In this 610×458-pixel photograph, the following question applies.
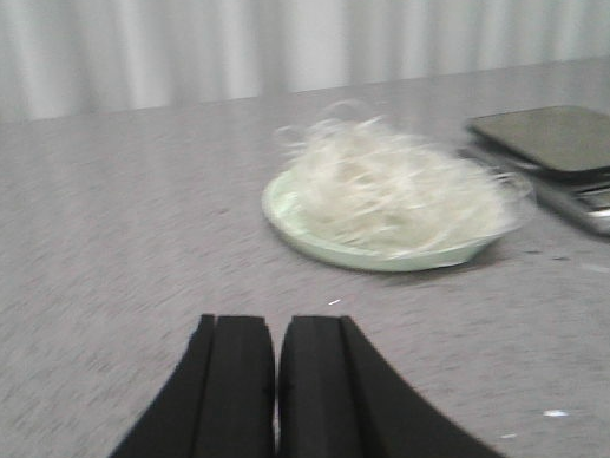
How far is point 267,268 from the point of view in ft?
1.33

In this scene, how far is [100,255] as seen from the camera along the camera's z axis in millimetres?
424

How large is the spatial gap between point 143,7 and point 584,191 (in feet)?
1.78

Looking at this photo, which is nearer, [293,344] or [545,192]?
[293,344]

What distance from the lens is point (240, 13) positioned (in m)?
0.75

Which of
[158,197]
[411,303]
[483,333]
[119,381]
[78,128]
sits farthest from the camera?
[78,128]

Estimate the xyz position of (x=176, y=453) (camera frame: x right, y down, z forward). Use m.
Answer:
(-0.016, 0.029, 0.074)

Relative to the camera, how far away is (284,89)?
0.83 m

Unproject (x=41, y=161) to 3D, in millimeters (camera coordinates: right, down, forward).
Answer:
(-278, -72, 602)

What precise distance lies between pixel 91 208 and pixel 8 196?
90mm

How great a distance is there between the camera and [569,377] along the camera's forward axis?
0.31 m

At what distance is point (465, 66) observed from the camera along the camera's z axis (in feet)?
2.95

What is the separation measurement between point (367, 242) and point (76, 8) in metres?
0.53

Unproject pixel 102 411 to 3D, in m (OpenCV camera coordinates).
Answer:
(-0.102, 0.092, 0.290)

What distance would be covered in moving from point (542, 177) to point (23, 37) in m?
0.60

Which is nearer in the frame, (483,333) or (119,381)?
(119,381)

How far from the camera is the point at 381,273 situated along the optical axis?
39.8 centimetres

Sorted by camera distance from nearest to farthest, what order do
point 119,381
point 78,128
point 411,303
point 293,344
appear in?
point 293,344
point 119,381
point 411,303
point 78,128

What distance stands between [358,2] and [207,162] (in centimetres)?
37.6

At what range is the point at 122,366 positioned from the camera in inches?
12.54

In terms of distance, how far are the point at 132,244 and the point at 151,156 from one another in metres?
0.19

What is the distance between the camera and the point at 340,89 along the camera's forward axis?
822 millimetres

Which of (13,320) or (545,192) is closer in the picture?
(13,320)
